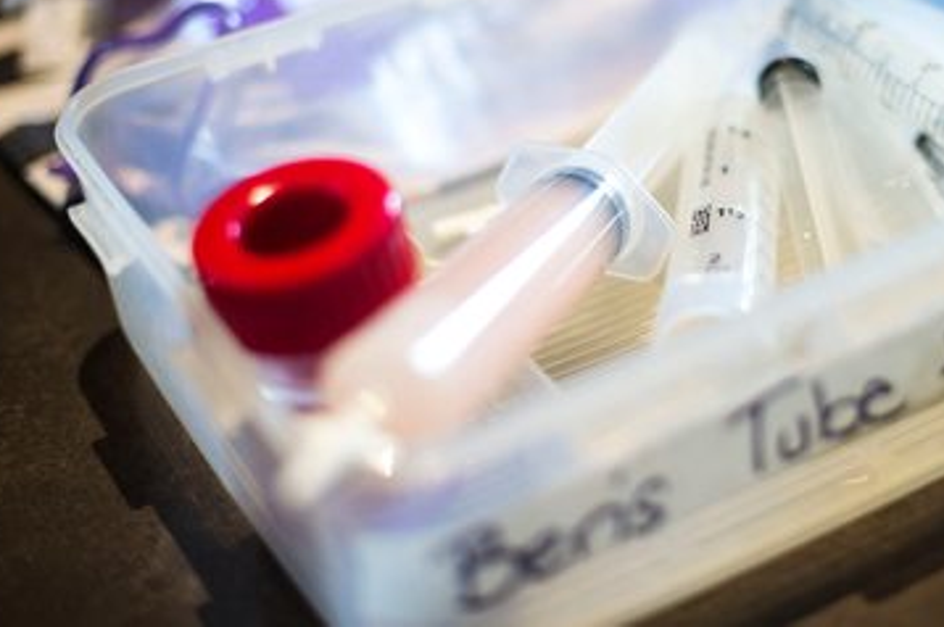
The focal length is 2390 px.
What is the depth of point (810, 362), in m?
0.523
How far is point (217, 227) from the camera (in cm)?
54.1
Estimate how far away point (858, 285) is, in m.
0.522
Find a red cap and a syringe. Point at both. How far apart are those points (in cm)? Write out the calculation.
Red cap: at (301, 254), depth ≈ 53.1 cm
Syringe: at (510, 277), depth ≈ 55.6 cm
Difference across the image ≈ 4.6 cm
Depth difference = 55.6 − 53.1 = 2.5 cm
Distance = √(difference across the image² + depth difference²) = √(4.6² + 2.5²) = 5.2 cm
